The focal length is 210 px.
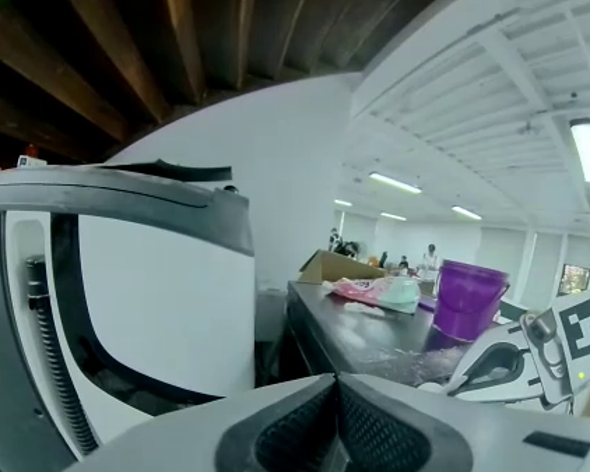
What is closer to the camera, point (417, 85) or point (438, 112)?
point (417, 85)

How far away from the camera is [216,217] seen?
12.49 inches

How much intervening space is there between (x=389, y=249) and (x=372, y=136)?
12.596 feet

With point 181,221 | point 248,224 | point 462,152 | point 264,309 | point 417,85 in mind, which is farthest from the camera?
point 462,152

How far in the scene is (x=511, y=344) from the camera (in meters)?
0.137

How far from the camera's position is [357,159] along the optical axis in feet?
12.585

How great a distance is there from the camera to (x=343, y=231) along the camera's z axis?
5.526 meters

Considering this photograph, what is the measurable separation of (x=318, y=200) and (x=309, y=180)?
167mm

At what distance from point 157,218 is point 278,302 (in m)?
1.012

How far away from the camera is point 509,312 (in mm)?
2857

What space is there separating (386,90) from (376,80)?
155 mm

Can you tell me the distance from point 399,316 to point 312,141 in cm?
151.0

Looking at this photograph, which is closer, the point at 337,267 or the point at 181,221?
the point at 181,221

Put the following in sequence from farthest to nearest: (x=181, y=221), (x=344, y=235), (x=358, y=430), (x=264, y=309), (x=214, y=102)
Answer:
(x=344, y=235)
(x=214, y=102)
(x=264, y=309)
(x=181, y=221)
(x=358, y=430)

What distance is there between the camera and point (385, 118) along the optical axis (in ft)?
7.770

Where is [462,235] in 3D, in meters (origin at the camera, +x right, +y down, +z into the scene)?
(4.506, -0.158, 4.729)

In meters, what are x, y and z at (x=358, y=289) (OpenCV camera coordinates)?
(0.178, 0.151, 0.563)

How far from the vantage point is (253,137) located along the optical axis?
1498mm

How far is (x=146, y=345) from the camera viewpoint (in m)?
0.239

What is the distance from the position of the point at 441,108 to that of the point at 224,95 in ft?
6.893

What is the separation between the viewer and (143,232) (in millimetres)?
239

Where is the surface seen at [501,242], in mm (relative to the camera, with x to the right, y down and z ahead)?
(5406, -37, 4076)

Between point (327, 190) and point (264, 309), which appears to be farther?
point (327, 190)
